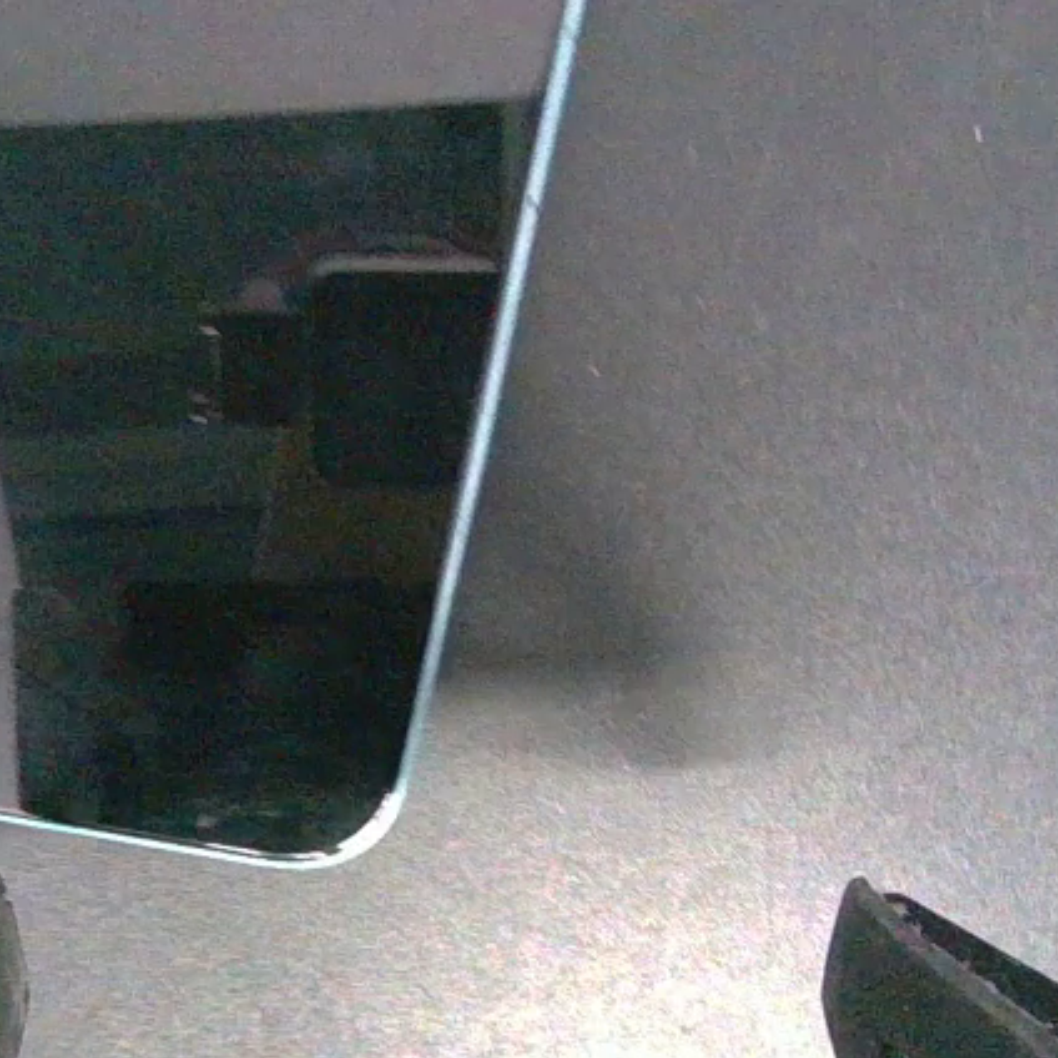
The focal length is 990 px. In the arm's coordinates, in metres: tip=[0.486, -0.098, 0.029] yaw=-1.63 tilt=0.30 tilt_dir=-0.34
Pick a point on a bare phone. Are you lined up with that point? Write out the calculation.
Bare phone: pixel (118, 450)
Spot straight below the gripper: (413, 868)
Gap right in the picture ≈ -0.030 m
Gap up in the picture ≈ 0.048 m
Picture right, in the arm's axes = (cos(yaw), sin(yaw)) = (cos(-1.63), sin(-1.63)) = (-0.059, -0.998)
Picture up, in the arm's axes = (-sin(yaw), cos(yaw)) = (0.998, -0.059)
Move = gap right × picture right + gap up × picture up = -0.030 × (-0.059, -0.998) + 0.048 × (0.998, -0.059) = (0.050, 0.027) m
Goal = tip + move = (0.486, -0.098) + (0.050, 0.027) = (0.536, -0.071) m
Distance to move = √(0.050² + 0.027²) = 0.057 m
Lined up (within 0.02 m)? 0.057 ≥ 0.02, so no
